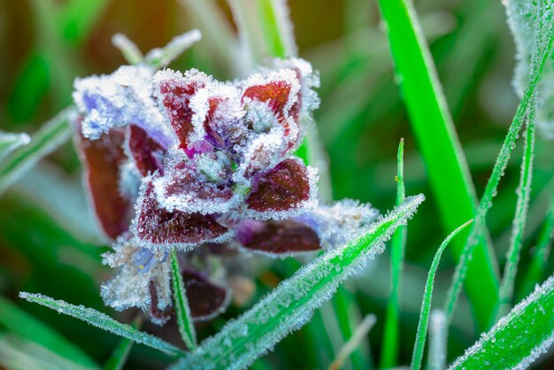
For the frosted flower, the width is 1.3 inches.
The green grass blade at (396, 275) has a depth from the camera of 5.3 inches.
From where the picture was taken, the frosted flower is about 4.7 inches away.
